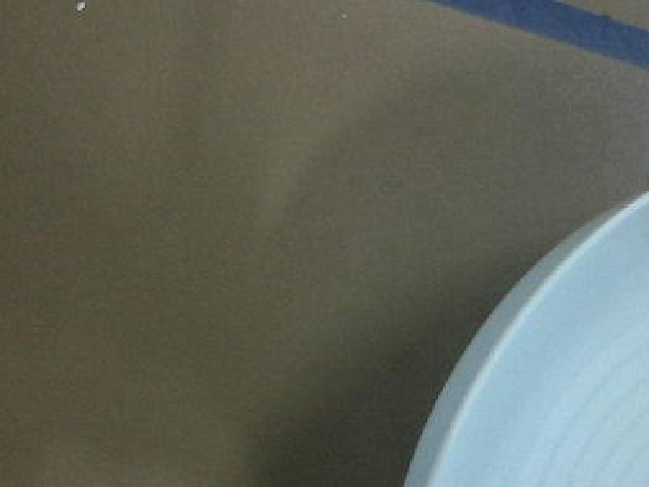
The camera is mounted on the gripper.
less depth (point column 141, row 254 vs point column 638, row 142) - point column 141, row 254
point column 576, row 388 depth - 0.18 m
lens-to-point column 569, row 348 distance - 0.18 m
